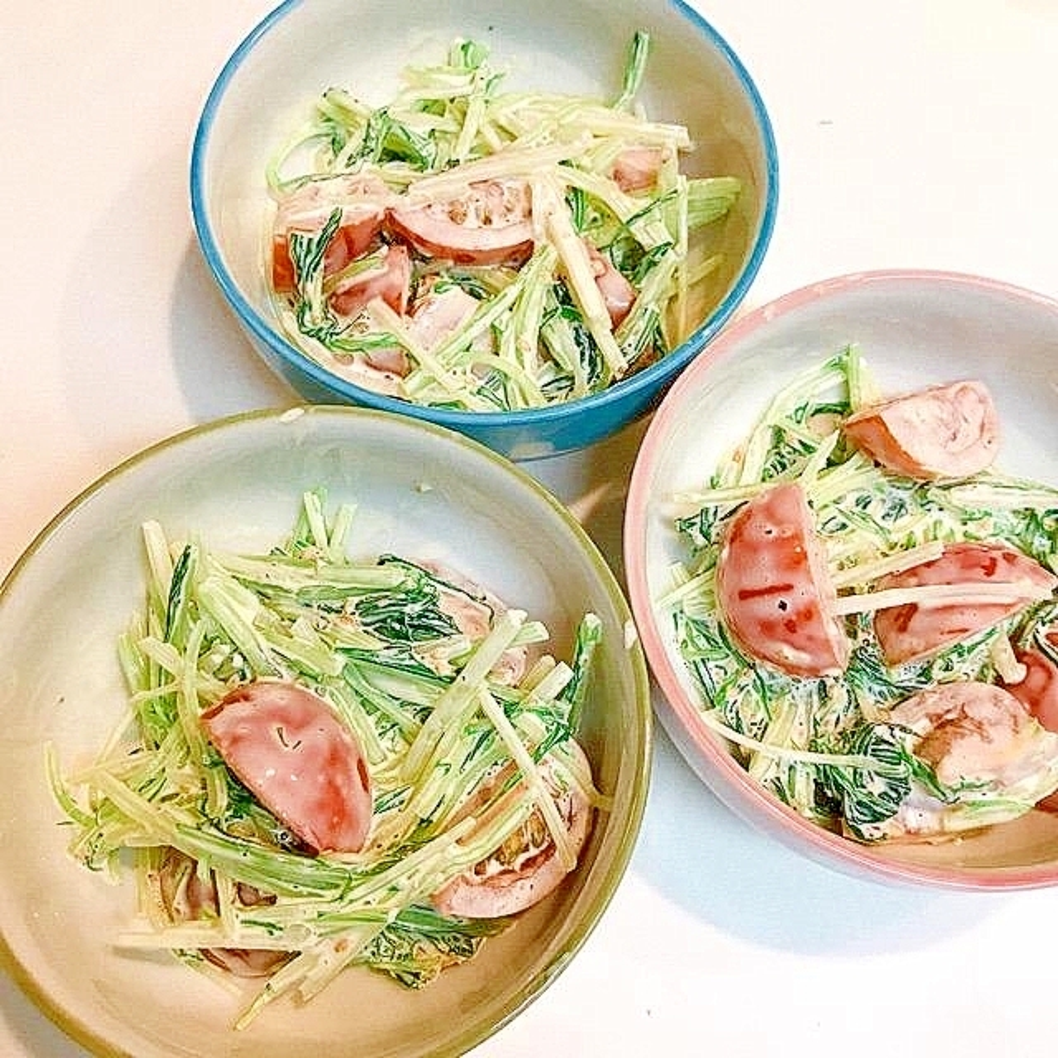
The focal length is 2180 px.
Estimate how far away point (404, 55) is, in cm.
53.6
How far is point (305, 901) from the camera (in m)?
0.431
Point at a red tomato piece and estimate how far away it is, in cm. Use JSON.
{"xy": [781, 586], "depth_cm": 45.7}
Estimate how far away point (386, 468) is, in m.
0.468
